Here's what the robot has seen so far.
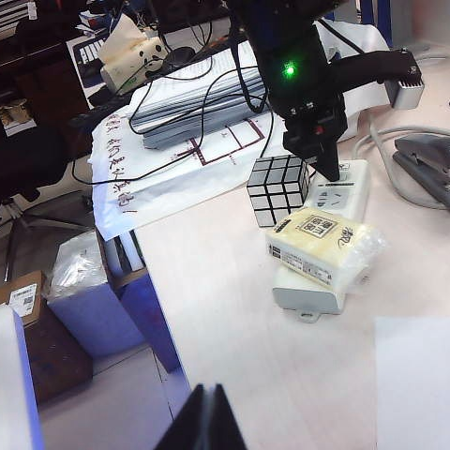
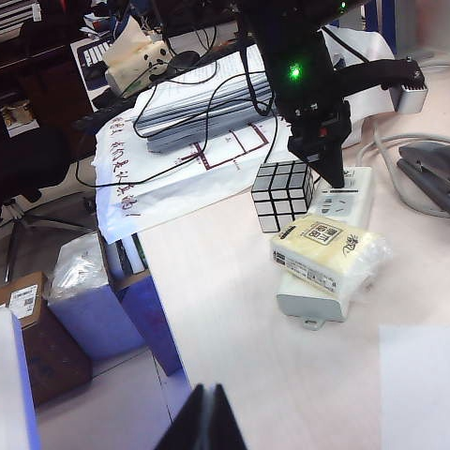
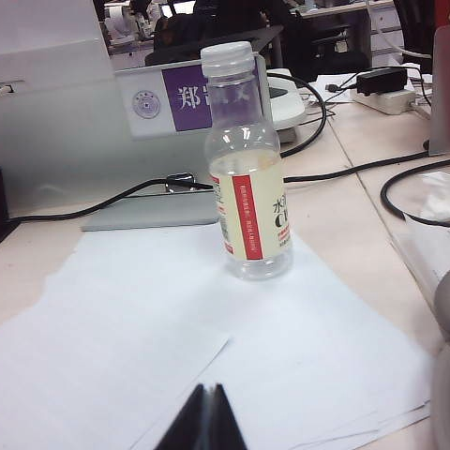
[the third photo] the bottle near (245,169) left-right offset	1 mm right.
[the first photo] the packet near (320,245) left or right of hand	Right.
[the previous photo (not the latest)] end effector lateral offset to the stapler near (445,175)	198 mm right.
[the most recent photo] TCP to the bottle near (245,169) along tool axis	255 mm.
